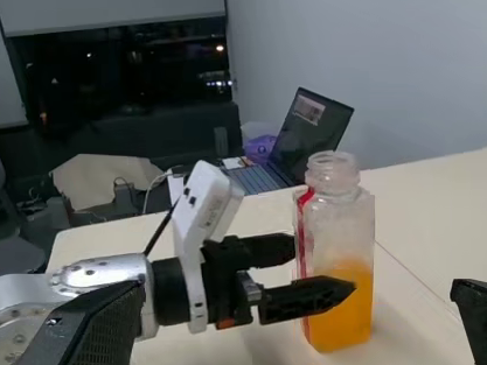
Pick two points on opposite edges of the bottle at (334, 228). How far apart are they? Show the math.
Physical size ≈ 16.2 cm
Edge pixels: (334, 152), (334, 351)
Size in pixels = 351 − 152 = 199 px
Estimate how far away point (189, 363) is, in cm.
38.2
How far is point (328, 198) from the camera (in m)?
0.34
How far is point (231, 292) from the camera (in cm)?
32.3
